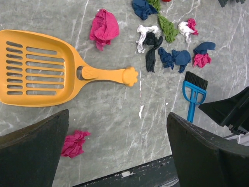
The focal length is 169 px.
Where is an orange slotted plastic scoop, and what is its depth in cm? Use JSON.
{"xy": [33, 68], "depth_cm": 25.6}
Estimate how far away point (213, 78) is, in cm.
54.5
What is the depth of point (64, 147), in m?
0.265
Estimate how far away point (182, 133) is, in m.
0.106
